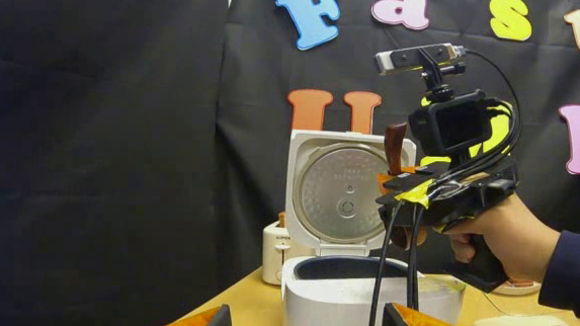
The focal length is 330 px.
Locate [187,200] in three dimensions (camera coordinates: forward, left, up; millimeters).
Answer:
(966, 320, -132)

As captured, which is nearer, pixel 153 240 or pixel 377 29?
pixel 153 240

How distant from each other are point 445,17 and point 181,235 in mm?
1254

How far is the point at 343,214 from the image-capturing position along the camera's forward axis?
1.849 ft

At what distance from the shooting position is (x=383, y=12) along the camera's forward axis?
41.01 inches

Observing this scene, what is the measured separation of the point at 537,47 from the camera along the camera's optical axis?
0.858m

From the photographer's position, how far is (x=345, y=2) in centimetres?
108.0

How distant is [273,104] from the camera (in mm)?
1076

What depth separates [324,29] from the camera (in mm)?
1088

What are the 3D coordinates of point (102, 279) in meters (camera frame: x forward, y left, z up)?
(0.701, 0.506, -0.344)

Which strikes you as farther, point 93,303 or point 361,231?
point 93,303

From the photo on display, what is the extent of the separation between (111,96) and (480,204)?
2.741 feet

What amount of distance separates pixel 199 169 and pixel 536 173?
1109 mm

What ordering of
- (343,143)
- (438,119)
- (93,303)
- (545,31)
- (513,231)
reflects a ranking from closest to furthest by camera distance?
(513,231) → (438,119) → (343,143) → (93,303) → (545,31)

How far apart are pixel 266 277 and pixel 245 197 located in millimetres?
387

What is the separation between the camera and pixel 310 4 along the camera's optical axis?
1102 millimetres

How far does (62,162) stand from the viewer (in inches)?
24.83

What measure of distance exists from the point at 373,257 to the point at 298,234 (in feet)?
0.478

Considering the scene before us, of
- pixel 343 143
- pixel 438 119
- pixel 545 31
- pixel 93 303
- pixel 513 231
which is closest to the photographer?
pixel 513 231

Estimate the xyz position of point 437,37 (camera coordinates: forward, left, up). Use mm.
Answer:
(987, -516, 514)

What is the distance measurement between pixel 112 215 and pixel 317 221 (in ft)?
1.801

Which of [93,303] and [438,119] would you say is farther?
[93,303]

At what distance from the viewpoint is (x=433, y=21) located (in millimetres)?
993
